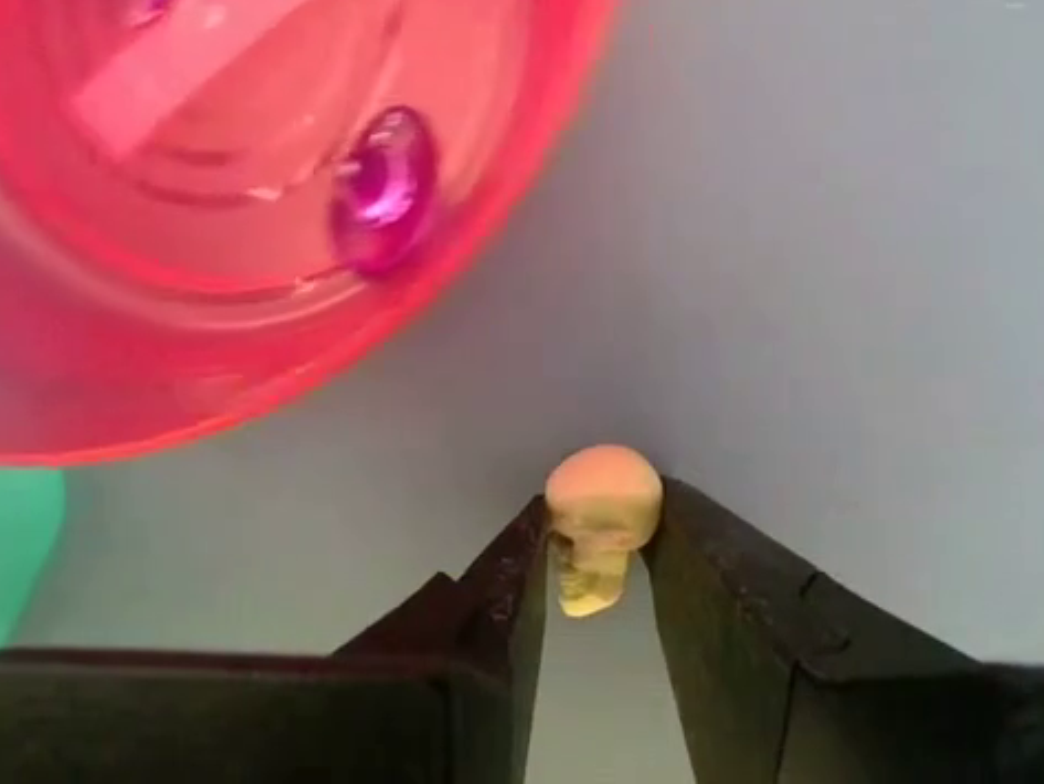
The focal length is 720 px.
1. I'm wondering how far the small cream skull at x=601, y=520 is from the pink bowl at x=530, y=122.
It's about 2.2 inches.
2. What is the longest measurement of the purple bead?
That's around 0.9 inches.
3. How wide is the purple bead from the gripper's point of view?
Around 0.5 inches across.
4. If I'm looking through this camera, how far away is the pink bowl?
Around 4.0 inches.
